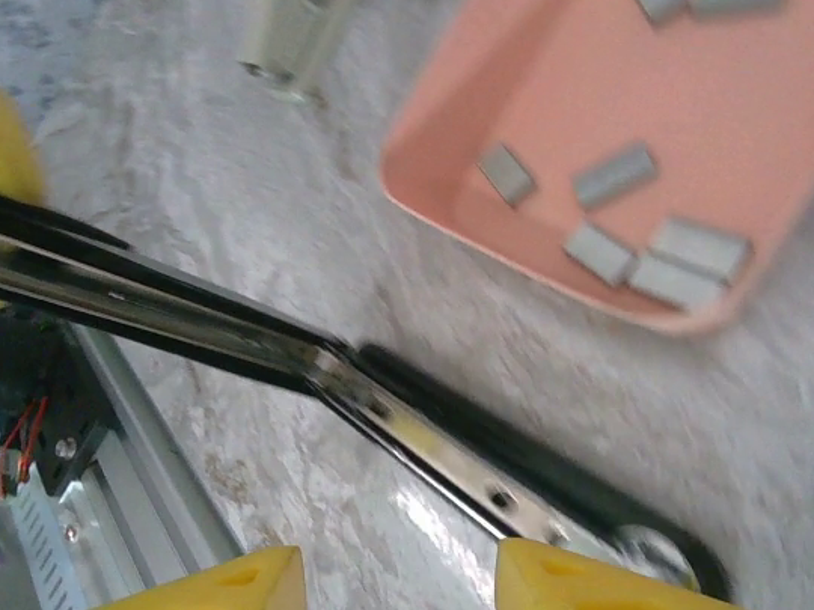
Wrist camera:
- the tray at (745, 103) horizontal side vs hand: right
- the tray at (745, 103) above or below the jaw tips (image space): above
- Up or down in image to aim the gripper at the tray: up
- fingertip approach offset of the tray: 13.0 centimetres
